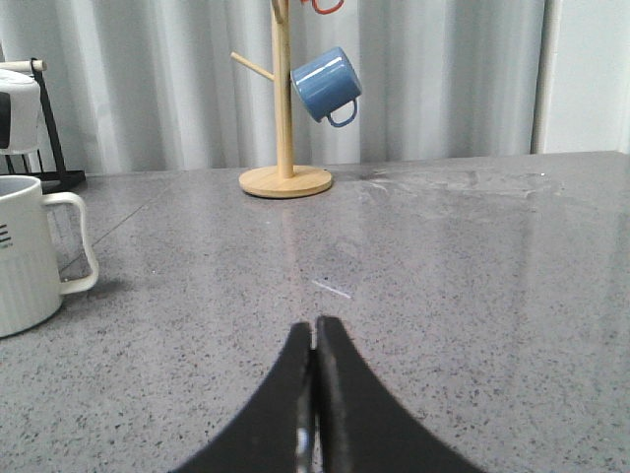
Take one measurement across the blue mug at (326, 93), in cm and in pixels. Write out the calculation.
Actual span ≈ 7.1 cm
Endpoints: (305, 105), (357, 77)
Span in the image = √((357 − 305)² + (105 − 77)²) = 59 px
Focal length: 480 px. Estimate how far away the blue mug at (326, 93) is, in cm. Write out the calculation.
Depth = focal length × actual span / span in the image = 480 × 7.1 / 59 = 57.8 cm
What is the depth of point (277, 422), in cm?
7.2
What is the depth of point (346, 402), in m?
0.08
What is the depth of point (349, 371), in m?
0.09
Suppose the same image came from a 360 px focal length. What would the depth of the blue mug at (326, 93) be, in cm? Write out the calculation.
Depth = focal length × actual span / span in the image = 360 × 7.1 / 59 = 43.3 cm
